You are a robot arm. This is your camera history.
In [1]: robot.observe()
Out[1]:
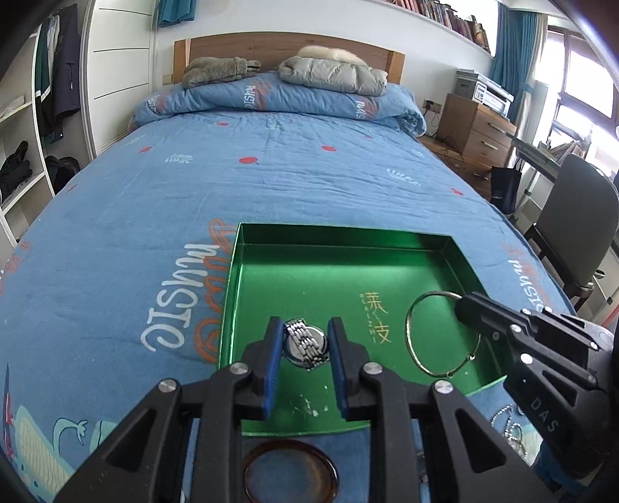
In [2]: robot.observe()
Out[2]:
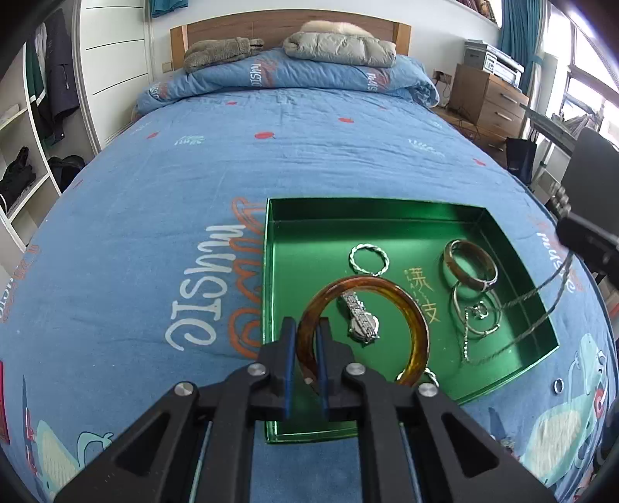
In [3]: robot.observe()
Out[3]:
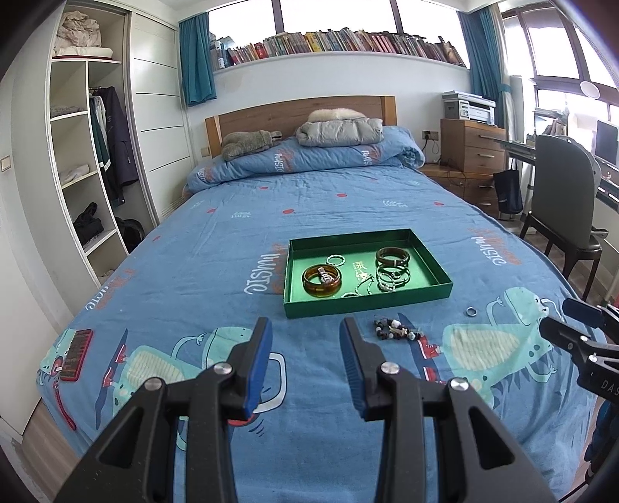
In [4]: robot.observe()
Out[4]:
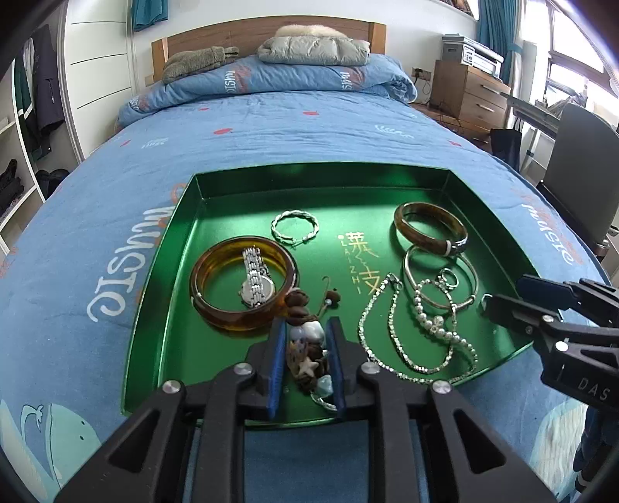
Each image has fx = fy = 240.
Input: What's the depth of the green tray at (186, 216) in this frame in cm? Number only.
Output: 18.9
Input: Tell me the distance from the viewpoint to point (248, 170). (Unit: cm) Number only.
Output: 22.0
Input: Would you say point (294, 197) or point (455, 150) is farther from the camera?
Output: point (455, 150)
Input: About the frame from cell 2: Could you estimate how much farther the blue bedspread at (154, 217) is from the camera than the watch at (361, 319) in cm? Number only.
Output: 9.5
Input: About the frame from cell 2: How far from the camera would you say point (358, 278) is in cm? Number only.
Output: 12.8
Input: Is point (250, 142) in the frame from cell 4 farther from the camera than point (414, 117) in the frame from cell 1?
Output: No.
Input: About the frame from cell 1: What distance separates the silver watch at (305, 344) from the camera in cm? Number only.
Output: 11.9
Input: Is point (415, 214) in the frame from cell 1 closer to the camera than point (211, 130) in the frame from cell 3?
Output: Yes.
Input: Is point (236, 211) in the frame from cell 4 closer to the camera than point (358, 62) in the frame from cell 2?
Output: Yes.
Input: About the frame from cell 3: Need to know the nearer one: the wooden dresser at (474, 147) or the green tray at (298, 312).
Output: green tray
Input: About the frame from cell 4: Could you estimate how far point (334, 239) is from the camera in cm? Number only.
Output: 19.5
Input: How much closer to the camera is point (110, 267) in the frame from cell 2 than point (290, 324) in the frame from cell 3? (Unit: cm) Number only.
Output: 16.2
